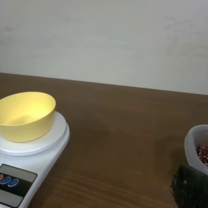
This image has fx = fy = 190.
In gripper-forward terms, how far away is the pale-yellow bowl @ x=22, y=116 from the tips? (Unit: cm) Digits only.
28.1
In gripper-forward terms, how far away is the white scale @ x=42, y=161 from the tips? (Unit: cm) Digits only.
17.4
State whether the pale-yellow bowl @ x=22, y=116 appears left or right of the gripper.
left
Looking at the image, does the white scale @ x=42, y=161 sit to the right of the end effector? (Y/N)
N.
